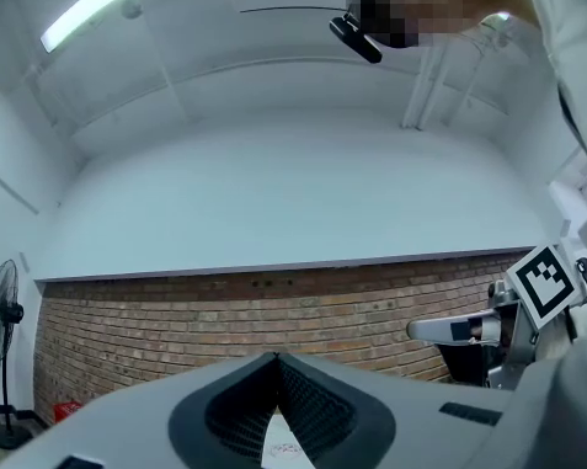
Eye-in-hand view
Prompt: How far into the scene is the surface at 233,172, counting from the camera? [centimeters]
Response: 130.0

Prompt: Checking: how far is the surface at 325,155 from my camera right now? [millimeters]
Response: 1404

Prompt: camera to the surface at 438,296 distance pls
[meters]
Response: 0.980

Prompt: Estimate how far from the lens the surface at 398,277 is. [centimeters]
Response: 104.4

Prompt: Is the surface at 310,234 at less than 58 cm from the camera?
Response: no

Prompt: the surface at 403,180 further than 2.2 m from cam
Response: no

